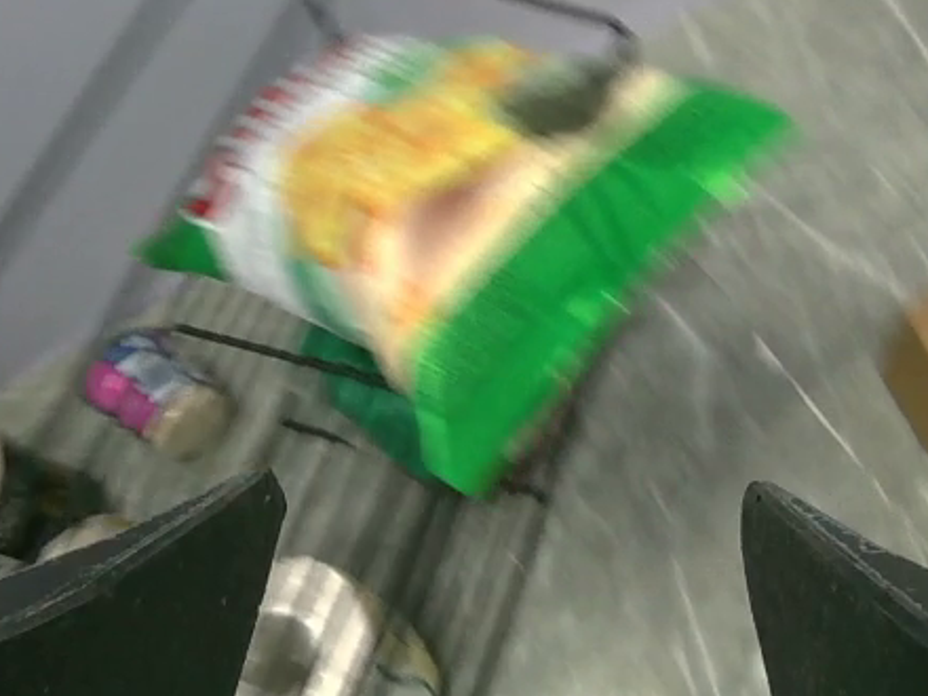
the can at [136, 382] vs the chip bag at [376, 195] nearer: the chip bag
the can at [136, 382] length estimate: 3.5 inches
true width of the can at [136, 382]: 2.1 inches
